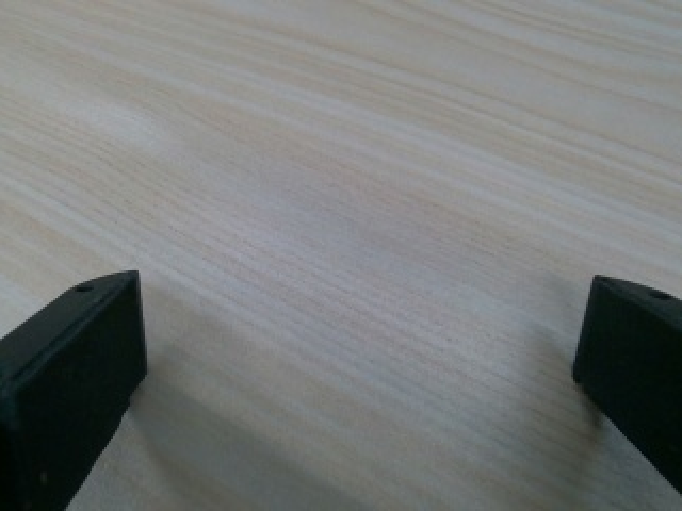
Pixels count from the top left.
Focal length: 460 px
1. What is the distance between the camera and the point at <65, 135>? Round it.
About 0.12 m
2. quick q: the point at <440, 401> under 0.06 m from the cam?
No
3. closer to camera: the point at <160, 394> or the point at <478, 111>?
The point at <160, 394>
